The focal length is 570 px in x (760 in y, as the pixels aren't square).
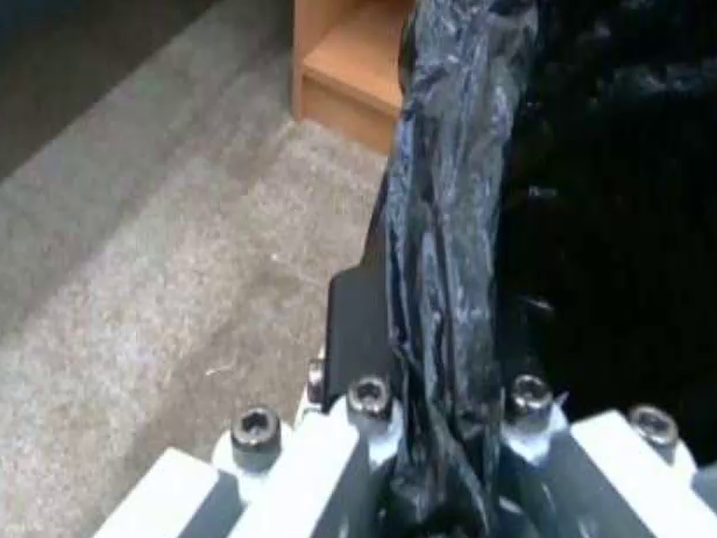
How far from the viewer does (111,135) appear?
702 mm

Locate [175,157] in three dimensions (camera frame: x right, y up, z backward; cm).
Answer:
(-22.5, 10.2, -69.3)

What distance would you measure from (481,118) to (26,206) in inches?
25.55

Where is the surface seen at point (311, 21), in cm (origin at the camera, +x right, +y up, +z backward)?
(-5.8, 23.1, -70.2)

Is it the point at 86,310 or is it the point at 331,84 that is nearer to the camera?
the point at 86,310

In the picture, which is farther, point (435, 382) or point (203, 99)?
point (203, 99)

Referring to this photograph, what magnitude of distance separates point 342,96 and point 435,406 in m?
0.659

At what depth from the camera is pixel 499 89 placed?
0.343 feet

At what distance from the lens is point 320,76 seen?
2.357ft

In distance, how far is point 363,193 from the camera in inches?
27.17

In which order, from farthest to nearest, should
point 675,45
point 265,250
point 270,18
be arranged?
point 270,18 → point 265,250 → point 675,45

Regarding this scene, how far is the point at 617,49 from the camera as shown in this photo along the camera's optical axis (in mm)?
176

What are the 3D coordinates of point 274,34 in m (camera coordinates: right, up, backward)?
(-0.131, 0.273, -0.875)

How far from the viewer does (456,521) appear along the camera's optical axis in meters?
0.089

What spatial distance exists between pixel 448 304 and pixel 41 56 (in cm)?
84.8

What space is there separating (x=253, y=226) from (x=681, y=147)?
0.506 metres

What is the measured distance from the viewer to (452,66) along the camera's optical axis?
0.107 meters

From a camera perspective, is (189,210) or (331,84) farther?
(331,84)

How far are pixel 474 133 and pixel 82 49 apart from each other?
2.748 feet

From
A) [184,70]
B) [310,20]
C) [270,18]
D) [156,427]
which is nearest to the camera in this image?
[156,427]

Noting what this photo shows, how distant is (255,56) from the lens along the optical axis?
0.837 metres

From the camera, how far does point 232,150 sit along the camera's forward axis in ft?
2.330

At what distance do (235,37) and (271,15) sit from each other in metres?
0.078
